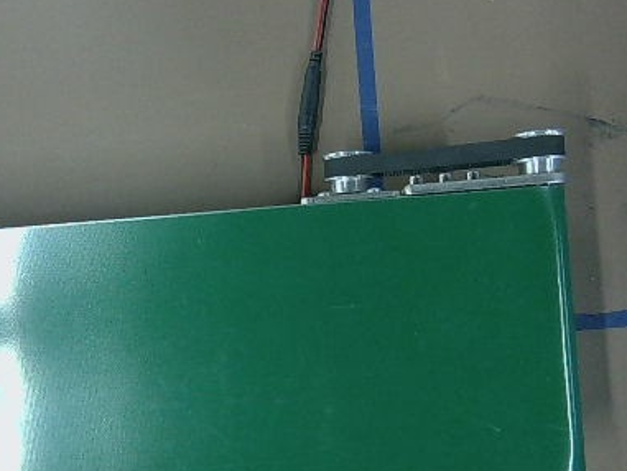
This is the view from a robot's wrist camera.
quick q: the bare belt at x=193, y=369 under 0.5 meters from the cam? Yes
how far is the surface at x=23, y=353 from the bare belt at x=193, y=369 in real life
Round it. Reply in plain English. About 0.09 meters apart.
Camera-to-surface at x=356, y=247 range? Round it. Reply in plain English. Maybe 0.38 meters.
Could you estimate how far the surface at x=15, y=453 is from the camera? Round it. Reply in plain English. 0.38 meters from the camera.
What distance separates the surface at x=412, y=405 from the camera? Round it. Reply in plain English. 0.38 meters from the camera.
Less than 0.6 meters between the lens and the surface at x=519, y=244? Yes
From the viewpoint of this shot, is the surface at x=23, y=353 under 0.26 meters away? No
